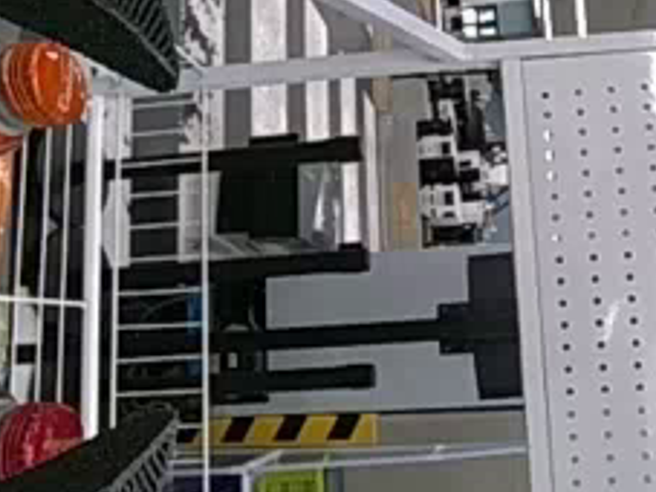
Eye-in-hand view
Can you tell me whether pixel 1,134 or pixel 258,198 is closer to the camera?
pixel 1,134
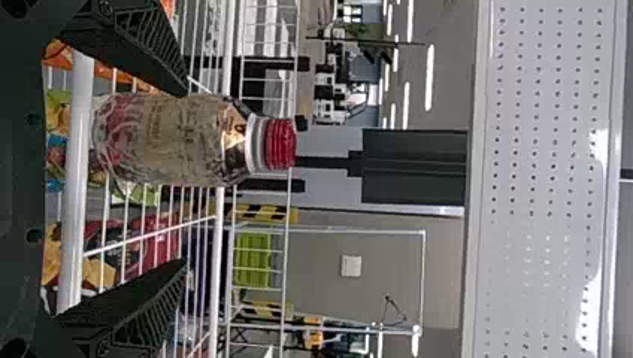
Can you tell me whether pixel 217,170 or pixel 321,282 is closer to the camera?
pixel 217,170
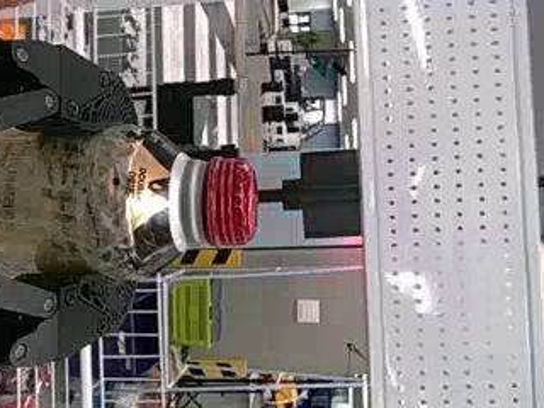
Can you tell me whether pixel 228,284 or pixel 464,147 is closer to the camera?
pixel 464,147
